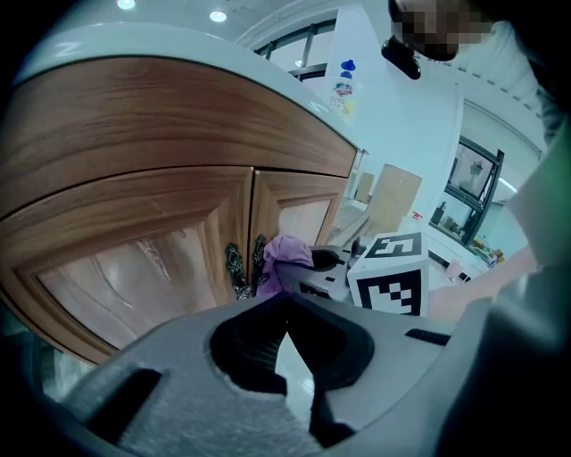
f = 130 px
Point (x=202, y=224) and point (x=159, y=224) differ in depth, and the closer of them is point (x=159, y=224).
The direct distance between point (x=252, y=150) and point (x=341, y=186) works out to 24.5 cm.
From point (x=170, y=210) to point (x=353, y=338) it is 13.7 cm.
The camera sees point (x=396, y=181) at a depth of 161.9 cm.
